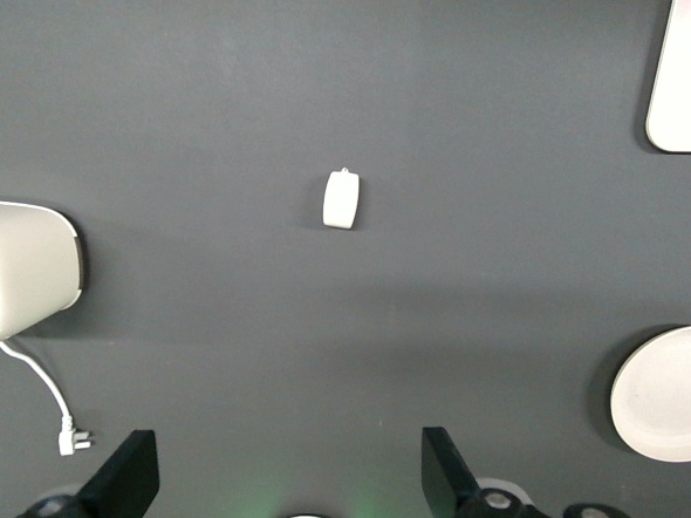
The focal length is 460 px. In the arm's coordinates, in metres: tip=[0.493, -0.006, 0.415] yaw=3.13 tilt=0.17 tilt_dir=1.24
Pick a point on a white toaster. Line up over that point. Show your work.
White toaster: at (6, 270)
Spot straight below the gripper: (329, 252)
Error right in the image ≈ -0.315 m
Error up in the image ≈ 0.011 m (measured parallel to the ground, though from here the point appears below the landing spot)
Image right, in the arm's axes = (cos(yaw), sin(yaw)) = (cos(3.13), sin(3.13)) = (-1.000, 0.012)
Image up, in the arm's axes = (-sin(yaw), cos(yaw)) = (-0.012, -1.000)
Move = error right × image right + error up × image up = -0.315 × (-1.000, 0.012) + 0.011 × (-0.012, -1.000) = (0.315, -0.015) m
New position = tip + move = (0.493, -0.006) + (0.315, -0.015) = (0.808, -0.021) m
Distance to move = √(0.315² + (-0.015)²) = 0.315 m
Lined up before moving (within 0.02 m)? 0.315 ≥ 0.02, so no
